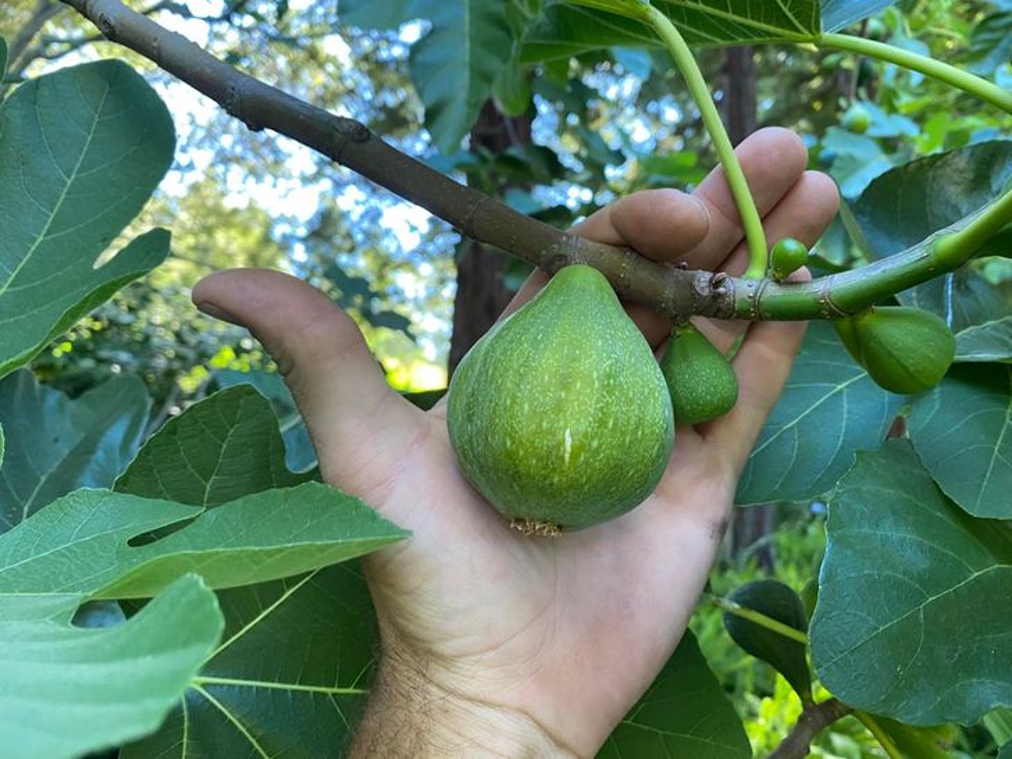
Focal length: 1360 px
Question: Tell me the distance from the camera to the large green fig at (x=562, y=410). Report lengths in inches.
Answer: 14 in

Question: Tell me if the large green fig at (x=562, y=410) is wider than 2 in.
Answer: Yes

